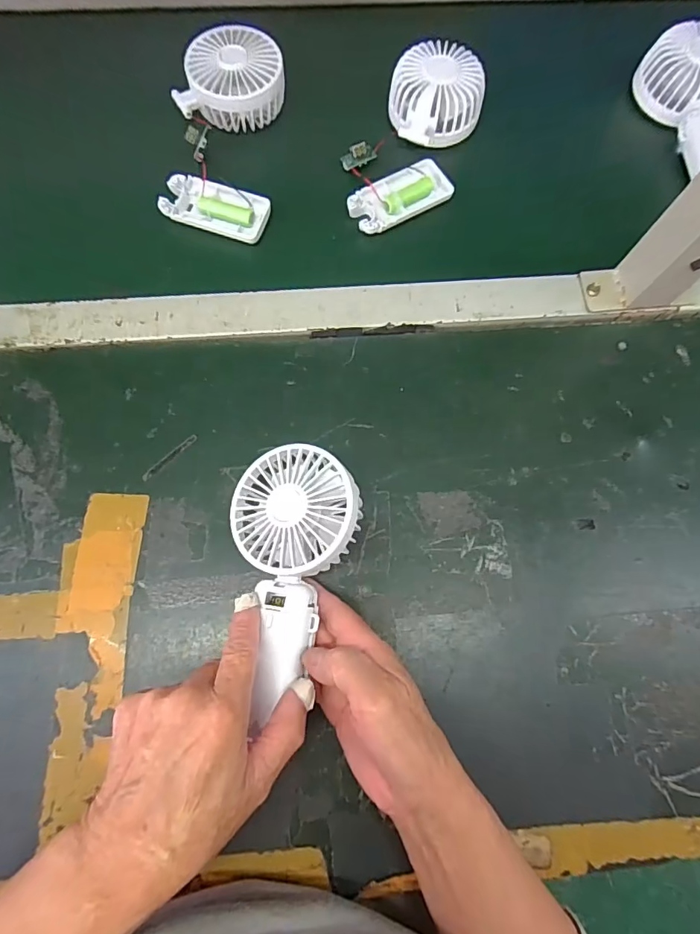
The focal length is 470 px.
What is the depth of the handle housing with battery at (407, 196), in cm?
43.1
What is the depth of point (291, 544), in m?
0.29
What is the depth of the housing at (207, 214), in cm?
42.7
